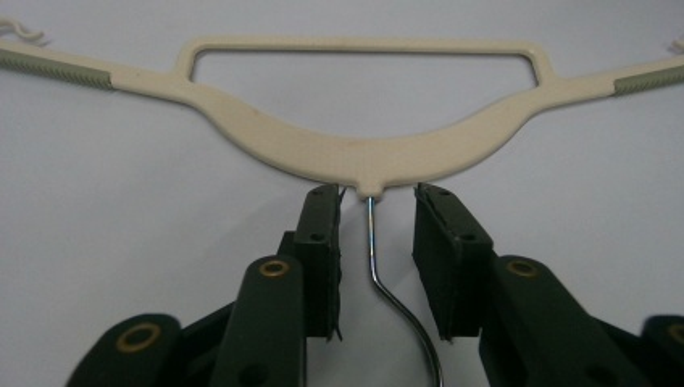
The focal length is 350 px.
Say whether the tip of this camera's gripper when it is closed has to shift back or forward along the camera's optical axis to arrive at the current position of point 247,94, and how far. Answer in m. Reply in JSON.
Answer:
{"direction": "forward", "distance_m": 0.026}

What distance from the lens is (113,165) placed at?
124 mm

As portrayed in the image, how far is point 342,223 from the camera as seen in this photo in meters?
0.116

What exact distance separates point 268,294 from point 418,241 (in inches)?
1.84

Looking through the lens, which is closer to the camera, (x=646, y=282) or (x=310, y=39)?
(x=646, y=282)

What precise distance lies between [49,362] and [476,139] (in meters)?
0.151

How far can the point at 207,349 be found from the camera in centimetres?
6.5

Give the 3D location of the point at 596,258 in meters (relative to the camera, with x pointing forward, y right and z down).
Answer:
(0.111, 0.081, 0.021)

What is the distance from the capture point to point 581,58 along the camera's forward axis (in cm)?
14.9

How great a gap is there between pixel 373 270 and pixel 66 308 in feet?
0.302

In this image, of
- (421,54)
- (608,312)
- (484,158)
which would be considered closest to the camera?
(608,312)

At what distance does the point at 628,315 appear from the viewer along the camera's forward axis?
10.4cm

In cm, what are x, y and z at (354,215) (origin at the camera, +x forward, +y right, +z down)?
(11.7, 0.4, 0.7)

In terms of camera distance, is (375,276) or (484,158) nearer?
(375,276)

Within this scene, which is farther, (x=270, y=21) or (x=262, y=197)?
(x=270, y=21)

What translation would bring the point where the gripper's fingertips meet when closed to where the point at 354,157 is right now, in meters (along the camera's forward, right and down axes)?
(0.012, -0.005, -0.020)

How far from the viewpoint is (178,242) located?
0.112m

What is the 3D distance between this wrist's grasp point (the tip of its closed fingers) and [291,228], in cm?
2.7

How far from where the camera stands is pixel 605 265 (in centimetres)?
11.1

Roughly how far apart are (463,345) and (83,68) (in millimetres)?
173

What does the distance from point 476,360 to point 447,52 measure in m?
0.120

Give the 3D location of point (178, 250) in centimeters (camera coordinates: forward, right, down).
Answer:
(11.1, -5.2, 1.8)

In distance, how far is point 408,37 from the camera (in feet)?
0.498

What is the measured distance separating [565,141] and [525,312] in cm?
10.1

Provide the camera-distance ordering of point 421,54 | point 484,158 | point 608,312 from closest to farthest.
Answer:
point 608,312
point 484,158
point 421,54

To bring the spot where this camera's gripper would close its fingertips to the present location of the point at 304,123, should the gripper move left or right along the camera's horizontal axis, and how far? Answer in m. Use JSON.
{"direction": "left", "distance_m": 0.024}

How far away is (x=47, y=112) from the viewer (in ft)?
0.440
